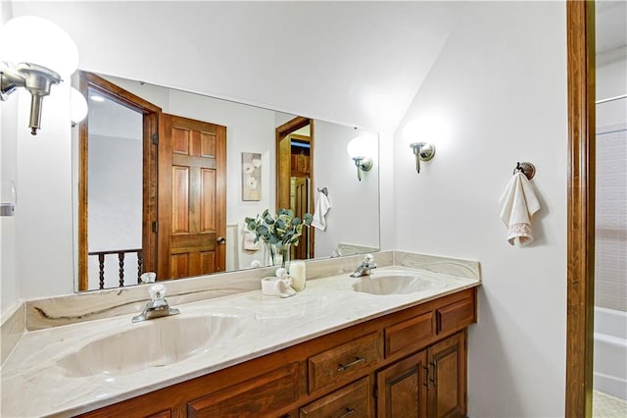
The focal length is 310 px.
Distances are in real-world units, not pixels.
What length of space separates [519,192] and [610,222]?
63 centimetres

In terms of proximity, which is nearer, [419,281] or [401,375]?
[401,375]

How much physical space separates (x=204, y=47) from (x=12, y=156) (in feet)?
2.64

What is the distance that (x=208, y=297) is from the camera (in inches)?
56.2

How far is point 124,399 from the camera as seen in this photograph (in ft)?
2.35

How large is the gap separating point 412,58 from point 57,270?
2047 millimetres

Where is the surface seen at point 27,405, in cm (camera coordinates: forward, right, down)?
(66, -61, 42)

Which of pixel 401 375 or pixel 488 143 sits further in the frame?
pixel 488 143

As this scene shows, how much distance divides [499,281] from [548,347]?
1.20 ft

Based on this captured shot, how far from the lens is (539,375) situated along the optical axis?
1557 mm

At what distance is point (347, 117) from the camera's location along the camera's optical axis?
6.64ft

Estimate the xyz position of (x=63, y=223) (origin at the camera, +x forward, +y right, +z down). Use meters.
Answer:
(1.14, -0.92, 0.05)

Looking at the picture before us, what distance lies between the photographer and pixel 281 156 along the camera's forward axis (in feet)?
5.85

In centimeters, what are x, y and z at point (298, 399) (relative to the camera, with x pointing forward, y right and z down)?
(103, -5, 63)

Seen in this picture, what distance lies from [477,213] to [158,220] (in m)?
1.68

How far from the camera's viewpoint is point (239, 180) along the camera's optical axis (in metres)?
1.60

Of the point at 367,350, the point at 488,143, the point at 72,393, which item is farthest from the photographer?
the point at 488,143

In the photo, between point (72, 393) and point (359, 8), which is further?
point (359, 8)

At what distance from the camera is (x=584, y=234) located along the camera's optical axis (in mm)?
1414

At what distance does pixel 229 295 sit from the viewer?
1.49m

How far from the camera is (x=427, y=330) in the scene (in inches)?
58.8

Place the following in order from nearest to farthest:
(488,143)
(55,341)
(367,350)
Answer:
(55,341)
(367,350)
(488,143)

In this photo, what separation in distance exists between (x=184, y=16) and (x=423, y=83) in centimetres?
145
